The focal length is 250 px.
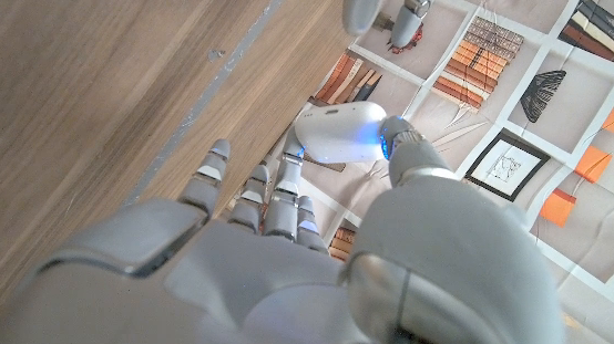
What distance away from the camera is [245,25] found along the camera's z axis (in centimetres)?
31.4

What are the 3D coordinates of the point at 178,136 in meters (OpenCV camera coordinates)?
(-0.174, -0.044, 0.333)

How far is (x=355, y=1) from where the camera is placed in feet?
0.376

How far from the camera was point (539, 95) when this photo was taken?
50.1 centimetres

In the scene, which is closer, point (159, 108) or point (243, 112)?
point (159, 108)

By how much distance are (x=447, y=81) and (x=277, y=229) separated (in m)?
0.563

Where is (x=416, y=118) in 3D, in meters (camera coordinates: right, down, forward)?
(0.233, -0.104, 0.534)

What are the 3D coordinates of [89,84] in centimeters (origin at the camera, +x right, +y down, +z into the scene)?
(-19.1, -7.1, 21.5)

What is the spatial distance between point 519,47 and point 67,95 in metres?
0.733

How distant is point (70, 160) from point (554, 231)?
0.732 meters

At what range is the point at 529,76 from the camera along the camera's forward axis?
51.1 centimetres

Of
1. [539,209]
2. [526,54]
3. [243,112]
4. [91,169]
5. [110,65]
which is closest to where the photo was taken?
[110,65]

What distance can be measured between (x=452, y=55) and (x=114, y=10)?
1.949ft

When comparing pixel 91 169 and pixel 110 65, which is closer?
pixel 110 65

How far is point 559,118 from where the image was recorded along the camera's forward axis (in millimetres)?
488

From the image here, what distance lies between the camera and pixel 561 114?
1.602 feet

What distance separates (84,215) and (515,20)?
0.814m

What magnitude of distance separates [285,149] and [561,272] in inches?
22.90

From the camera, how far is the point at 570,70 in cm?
49.6

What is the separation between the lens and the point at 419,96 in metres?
0.540

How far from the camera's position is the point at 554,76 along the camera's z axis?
0.500m

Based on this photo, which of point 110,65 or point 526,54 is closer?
point 110,65

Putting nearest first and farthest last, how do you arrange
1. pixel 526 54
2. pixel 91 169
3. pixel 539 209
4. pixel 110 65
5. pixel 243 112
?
1. pixel 110 65
2. pixel 91 169
3. pixel 243 112
4. pixel 539 209
5. pixel 526 54
